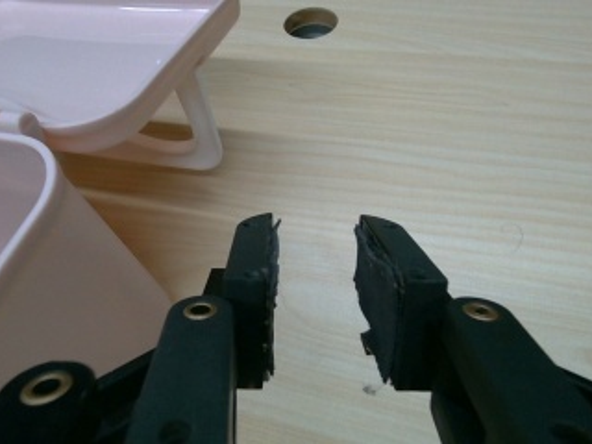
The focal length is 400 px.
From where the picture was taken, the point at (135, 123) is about 182 mm away.
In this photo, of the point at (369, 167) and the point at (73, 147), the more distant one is the point at (369, 167).
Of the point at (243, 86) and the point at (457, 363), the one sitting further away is the point at (243, 86).
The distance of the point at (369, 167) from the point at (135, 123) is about 151 mm.
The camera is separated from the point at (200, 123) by 243 mm.
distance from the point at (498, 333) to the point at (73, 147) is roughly 181 mm
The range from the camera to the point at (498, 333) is 66 mm.
